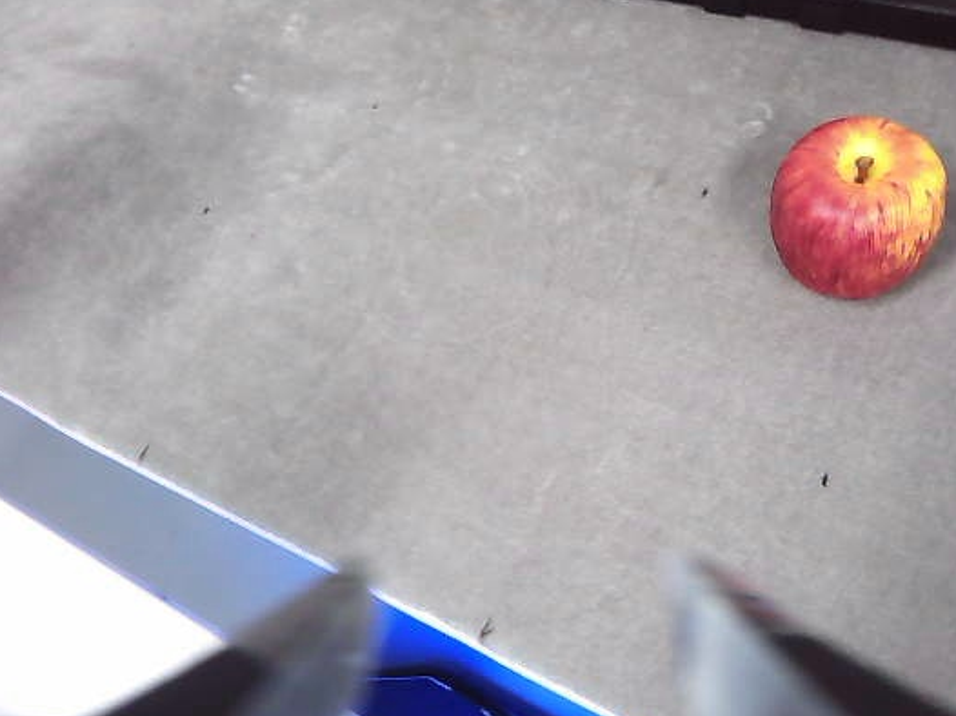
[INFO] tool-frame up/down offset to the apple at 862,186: Up by 1.5 in
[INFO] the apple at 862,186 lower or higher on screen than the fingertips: Higher
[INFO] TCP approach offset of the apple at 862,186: 8.9 in
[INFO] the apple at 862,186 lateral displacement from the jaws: Right by 5.4 in
